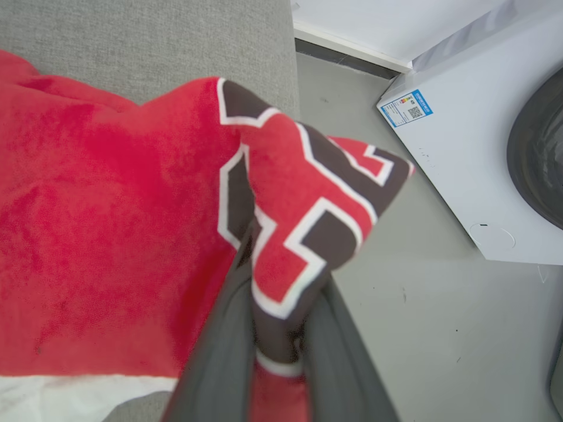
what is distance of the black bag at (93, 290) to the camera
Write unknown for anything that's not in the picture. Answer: unknown
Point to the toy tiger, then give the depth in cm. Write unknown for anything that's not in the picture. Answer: unknown
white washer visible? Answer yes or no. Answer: Yes
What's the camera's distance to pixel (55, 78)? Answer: 12.6 centimeters
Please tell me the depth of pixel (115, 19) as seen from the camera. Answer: 15.4 centimeters
